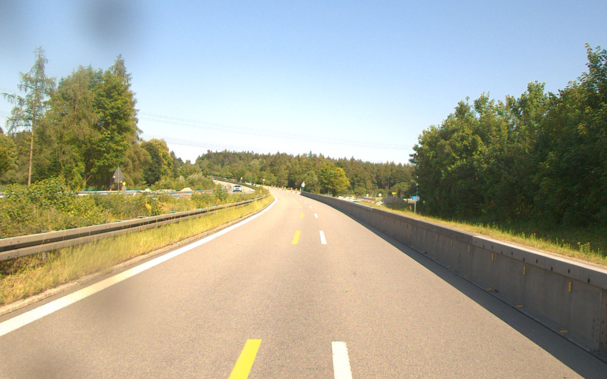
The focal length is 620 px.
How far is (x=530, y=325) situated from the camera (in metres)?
6.98

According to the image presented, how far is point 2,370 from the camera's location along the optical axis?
5393mm

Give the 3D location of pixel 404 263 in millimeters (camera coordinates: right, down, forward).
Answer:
(2183, 1515, 13221)

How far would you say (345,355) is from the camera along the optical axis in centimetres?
587

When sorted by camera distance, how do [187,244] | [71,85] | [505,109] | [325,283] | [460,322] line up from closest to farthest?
[460,322]
[325,283]
[187,244]
[505,109]
[71,85]

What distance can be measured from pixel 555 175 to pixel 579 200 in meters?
1.52

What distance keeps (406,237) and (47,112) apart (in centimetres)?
3735

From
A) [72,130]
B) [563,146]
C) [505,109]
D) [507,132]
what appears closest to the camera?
[563,146]

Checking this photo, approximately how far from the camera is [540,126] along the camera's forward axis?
34.1 metres

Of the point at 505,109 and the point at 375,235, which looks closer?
the point at 375,235

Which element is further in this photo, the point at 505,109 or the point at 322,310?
the point at 505,109

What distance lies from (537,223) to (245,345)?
96.7 feet

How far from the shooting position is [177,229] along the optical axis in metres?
17.4

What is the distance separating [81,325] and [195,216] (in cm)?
1572

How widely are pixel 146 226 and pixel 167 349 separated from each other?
10.5 metres

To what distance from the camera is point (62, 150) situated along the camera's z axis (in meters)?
54.0

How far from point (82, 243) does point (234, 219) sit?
708 inches

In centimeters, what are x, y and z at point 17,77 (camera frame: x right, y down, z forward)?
(-2051, -770, 4554)

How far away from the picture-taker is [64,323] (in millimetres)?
7237

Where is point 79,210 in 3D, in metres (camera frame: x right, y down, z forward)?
(-4.78, 0.43, 13.44)

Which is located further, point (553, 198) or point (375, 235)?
point (553, 198)

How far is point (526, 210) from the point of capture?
115 ft

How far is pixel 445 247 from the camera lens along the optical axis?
1335 cm
